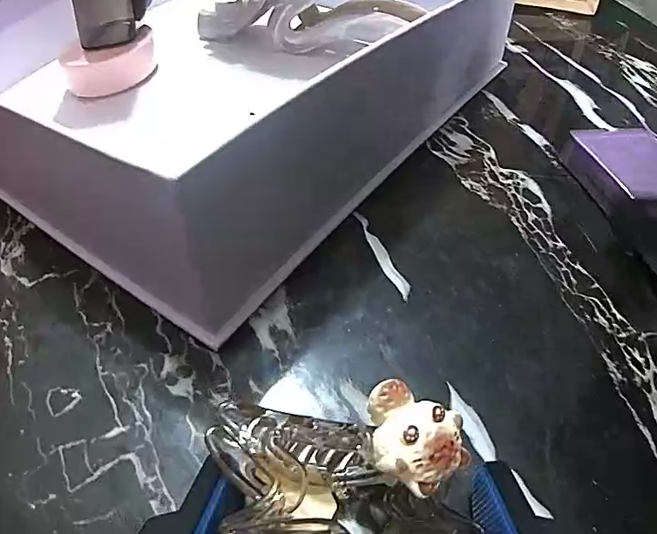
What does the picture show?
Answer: A gripper with blue-edged fingers is by a hair claw clip with an animal head, on a dark marbled surface with a large open lilac box and a smaller purple object nearby.
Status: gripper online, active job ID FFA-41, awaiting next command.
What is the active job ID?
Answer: The active job ID is FFA-41.
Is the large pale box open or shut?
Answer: Open
Pick the nearer of pixel (389, 60) and the open lilac gift box @ (215, 152).
Answer: open lilac gift box @ (215, 152)
Report the depth value at pixel (408, 316). (Unit: cm)
Answer: 15.7
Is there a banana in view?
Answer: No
Need to know the nearer one: pixel (143, 343) or pixel (611, 54).
Answer: pixel (143, 343)
